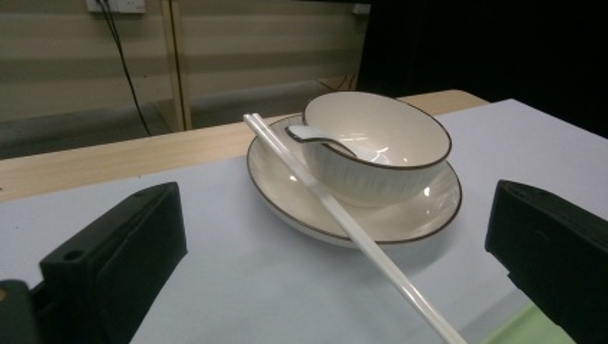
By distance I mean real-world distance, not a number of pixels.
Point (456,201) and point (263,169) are 16cm apart.
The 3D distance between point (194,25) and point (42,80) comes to 57cm.
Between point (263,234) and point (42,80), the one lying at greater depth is point (42,80).
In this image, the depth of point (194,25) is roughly 126cm.
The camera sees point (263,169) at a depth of 27cm.
